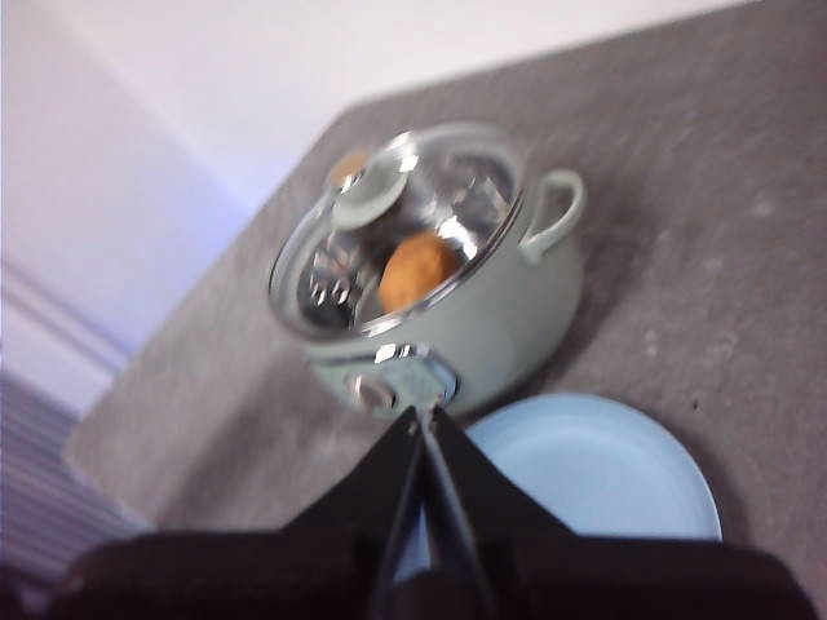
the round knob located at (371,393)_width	3.2 cm
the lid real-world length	22.8 cm
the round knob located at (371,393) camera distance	42.2 cm
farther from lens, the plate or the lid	the lid
